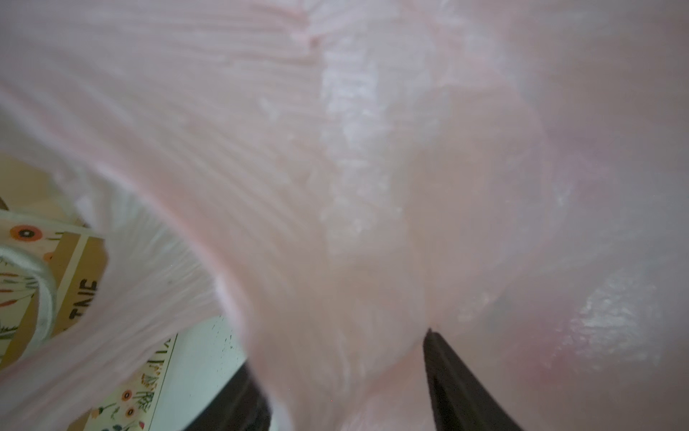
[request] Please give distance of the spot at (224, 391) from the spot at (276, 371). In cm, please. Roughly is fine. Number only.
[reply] 12
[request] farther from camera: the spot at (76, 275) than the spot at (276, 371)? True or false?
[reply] true
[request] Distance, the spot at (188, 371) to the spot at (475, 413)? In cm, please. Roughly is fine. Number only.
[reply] 44
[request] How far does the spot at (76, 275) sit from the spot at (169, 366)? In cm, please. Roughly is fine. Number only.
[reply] 18
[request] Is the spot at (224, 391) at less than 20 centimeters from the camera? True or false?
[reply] true
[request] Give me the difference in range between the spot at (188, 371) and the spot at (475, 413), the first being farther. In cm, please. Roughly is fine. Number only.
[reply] 29
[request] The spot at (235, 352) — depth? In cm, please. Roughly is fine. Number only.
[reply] 32
